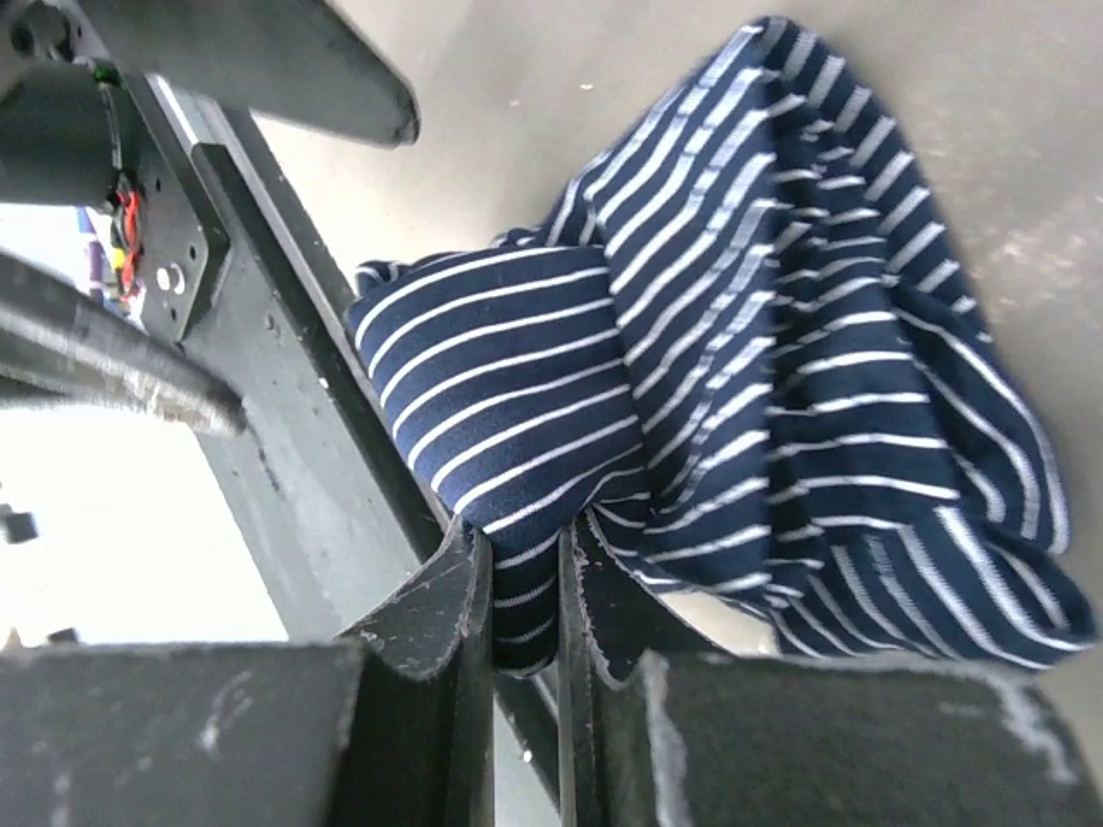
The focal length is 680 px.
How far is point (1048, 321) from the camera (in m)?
0.108
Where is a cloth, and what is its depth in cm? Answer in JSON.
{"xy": [729, 360], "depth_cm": 11.3}
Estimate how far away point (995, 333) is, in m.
0.113
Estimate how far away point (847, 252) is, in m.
0.115
